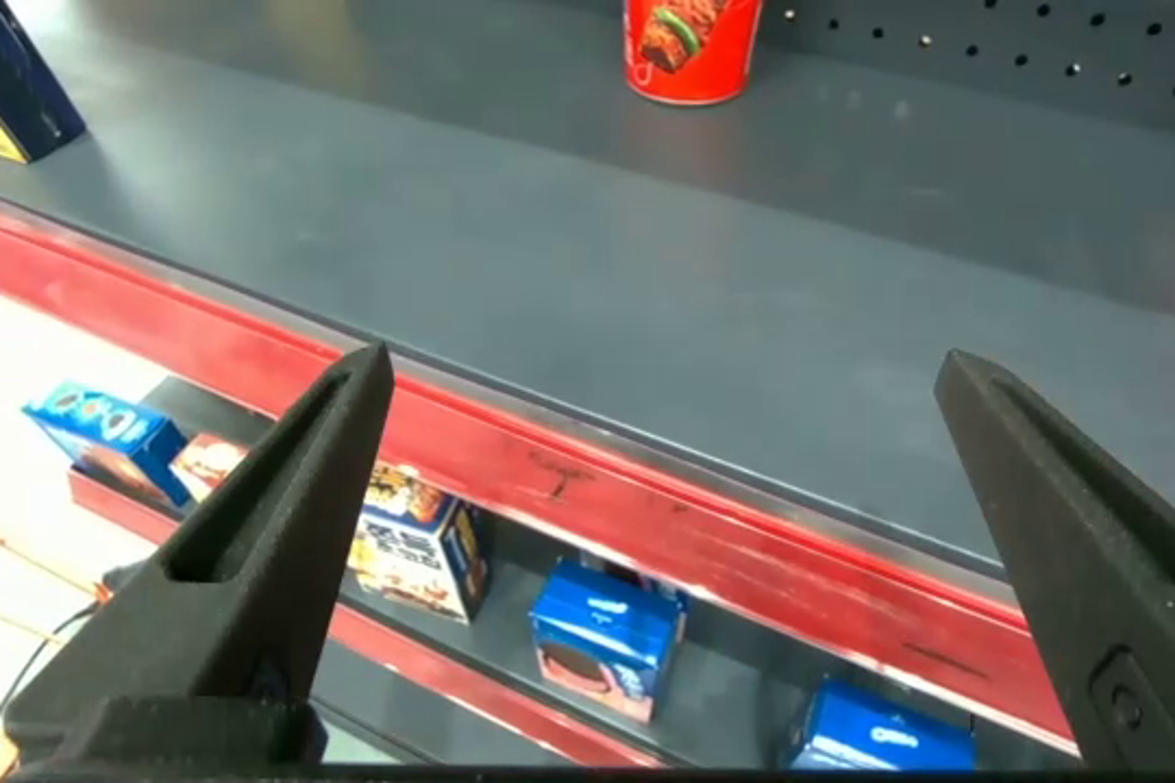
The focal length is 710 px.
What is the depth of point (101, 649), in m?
0.067
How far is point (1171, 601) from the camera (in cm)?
7.4
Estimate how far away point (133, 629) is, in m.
0.069
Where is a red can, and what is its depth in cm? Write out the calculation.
Pixel: (688, 35)
Edge pixels: (625, 52), (751, 52)
Span in pixels = 751 - 625 = 126 px
True span: about 6.7 cm
Distance = focal length * true span / span in pixels = 710 * 6.7 / 126 = 37.8 cm
